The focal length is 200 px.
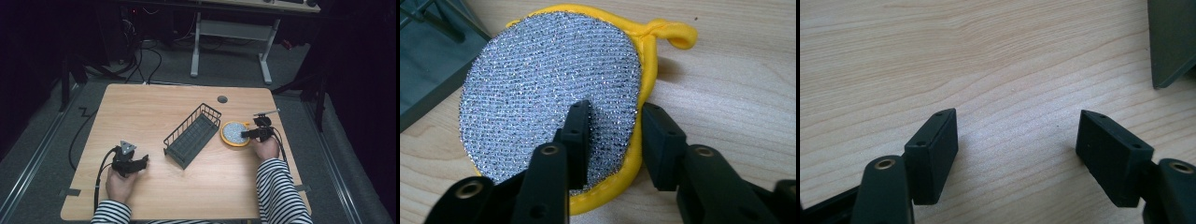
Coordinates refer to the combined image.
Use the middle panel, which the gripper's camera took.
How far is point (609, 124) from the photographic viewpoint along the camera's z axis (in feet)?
0.30

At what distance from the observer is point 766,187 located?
98mm

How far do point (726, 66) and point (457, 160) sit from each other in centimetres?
18.7

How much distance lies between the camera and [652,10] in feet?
0.44

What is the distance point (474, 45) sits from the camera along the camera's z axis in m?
0.15

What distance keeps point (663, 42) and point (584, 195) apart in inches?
3.96

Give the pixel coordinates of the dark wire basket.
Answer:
[428, 56]

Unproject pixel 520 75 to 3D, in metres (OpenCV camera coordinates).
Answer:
(-0.041, -0.020, 0.109)

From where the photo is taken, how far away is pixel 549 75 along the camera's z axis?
0.10 m

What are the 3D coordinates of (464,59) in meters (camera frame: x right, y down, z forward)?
(-0.097, -0.038, 0.147)

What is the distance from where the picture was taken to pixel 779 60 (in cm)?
10.9

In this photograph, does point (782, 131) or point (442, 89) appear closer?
point (782, 131)

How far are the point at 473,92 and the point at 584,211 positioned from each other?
0.09 m

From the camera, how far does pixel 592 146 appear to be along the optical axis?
0.287 ft

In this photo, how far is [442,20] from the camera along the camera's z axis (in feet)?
0.47

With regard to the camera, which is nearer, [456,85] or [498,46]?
[498,46]

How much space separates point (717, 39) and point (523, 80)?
0.11m

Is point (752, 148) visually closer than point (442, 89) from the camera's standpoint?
Yes
